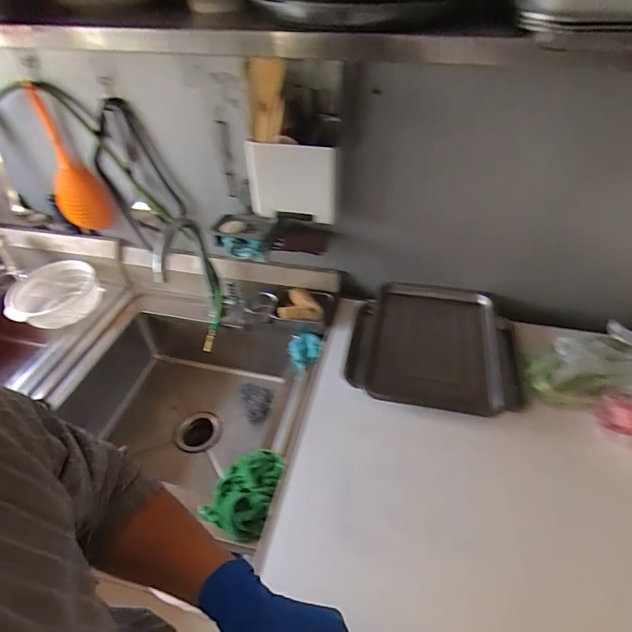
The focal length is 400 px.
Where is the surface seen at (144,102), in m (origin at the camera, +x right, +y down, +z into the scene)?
(-0.344, -0.428, 0.796)

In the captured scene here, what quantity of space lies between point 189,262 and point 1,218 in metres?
0.559

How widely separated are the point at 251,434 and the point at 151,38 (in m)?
0.827

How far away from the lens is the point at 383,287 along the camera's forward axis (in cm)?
96.8

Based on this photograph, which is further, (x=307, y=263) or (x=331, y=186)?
(x=307, y=263)

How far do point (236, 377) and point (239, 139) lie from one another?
2.109ft

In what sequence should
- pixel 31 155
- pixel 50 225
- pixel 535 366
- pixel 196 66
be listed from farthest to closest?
pixel 50 225
pixel 31 155
pixel 535 366
pixel 196 66

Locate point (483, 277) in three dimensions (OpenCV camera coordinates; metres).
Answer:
(0.426, -0.098, 1.011)

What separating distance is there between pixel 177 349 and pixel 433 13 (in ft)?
3.273

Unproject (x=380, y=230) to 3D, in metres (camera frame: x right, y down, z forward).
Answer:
(0.143, -0.190, 0.885)

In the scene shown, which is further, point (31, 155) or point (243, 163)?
point (31, 155)

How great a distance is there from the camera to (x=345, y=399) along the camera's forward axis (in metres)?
0.747

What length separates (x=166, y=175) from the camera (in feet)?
3.028

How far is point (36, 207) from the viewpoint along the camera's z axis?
3.449 ft

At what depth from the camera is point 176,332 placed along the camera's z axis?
110.1cm

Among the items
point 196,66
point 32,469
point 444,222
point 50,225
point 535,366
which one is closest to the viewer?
point 32,469

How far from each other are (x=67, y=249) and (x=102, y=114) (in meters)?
0.437

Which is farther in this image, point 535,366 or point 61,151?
point 61,151

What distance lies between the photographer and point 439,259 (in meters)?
0.950

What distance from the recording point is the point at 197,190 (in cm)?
93.5

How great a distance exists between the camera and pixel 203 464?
97.3 cm

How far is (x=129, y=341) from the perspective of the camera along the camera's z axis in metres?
1.183

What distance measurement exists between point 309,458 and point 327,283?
48.0 cm
